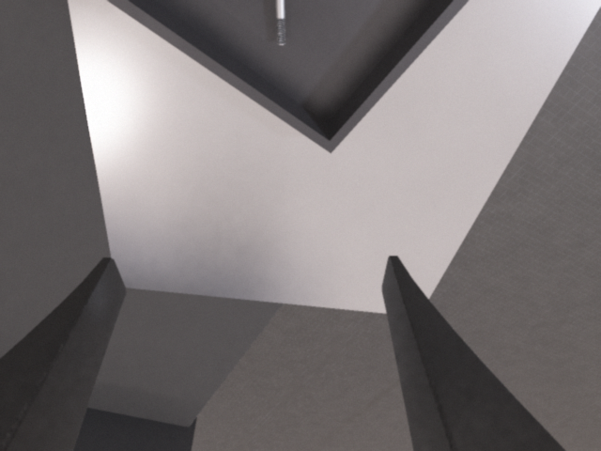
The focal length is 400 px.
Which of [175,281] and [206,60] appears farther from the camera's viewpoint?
[175,281]

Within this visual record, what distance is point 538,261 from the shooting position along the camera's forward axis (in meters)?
1.643

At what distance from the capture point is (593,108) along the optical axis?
1221 mm

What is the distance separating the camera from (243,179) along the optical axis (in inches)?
14.17

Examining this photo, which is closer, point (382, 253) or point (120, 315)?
point (382, 253)

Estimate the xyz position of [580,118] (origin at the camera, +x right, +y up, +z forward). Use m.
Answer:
(0.866, 0.329, 1.241)

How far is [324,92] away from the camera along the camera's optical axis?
307 mm

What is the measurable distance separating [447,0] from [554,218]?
4.976ft

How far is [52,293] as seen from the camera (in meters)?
0.452

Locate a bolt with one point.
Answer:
(280, 22)

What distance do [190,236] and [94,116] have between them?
0.138 metres

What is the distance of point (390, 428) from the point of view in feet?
8.573

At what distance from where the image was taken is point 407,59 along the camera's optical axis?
0.866ft

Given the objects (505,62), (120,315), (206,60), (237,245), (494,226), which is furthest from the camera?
(494,226)

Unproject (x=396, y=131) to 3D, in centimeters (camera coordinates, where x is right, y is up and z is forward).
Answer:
(8.0, 7.8, 33.2)

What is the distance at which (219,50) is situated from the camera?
0.916 feet

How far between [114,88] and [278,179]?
0.148 meters

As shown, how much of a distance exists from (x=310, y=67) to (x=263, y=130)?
0.064m
